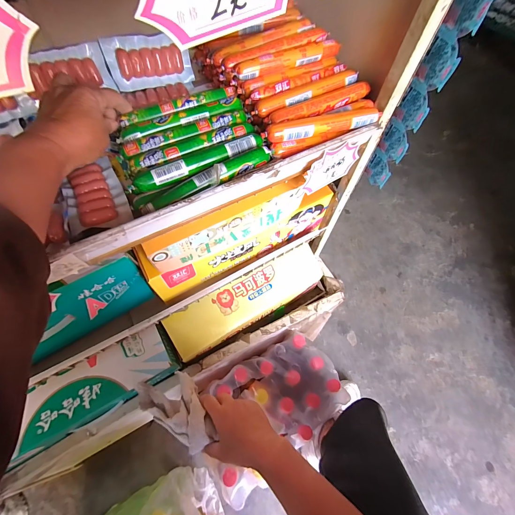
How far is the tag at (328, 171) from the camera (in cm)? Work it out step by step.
Edges: (304, 178), (359, 147)
True size ≈ 8.5 cm
Size in the image = √((359 - 304)² + (178 - 147)²) = 63 px
Focal length ≈ 270 px
Depth = focal length × true size / size in the image = 270 × 8.5 / 63 = 36.4 cm
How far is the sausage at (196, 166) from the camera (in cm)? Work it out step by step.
Edges: (132, 187), (261, 138)
True size ≈ 15.9 cm
Size in the image = √((261 - 132)² + (187 - 138)²) = 138 px
Depth = focal length × true size / size in the image = 270 × 15.9 / 138 = 31.1 cm
